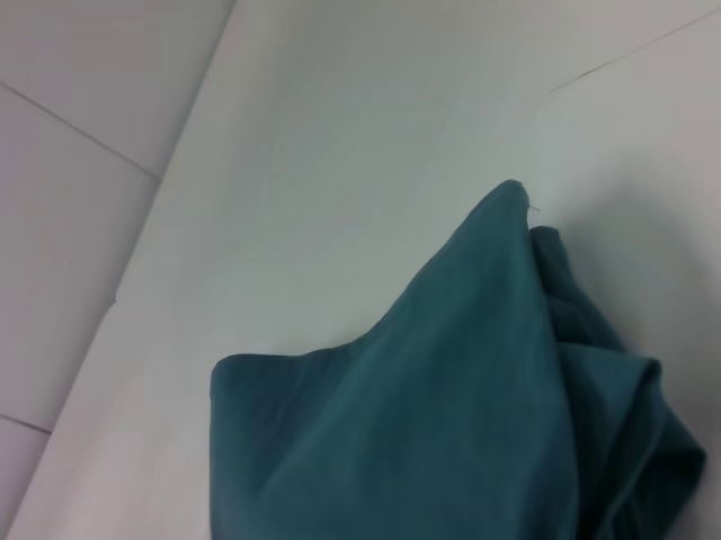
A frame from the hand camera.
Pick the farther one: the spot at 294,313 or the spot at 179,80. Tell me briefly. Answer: the spot at 179,80
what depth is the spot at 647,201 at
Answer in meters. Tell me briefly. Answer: I'd say 0.317 m.
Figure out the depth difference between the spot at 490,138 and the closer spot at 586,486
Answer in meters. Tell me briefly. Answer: Roughly 0.185 m.
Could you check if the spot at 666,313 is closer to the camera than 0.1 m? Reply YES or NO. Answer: NO
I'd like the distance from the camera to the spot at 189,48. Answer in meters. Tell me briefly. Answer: It's about 1.122 m away.
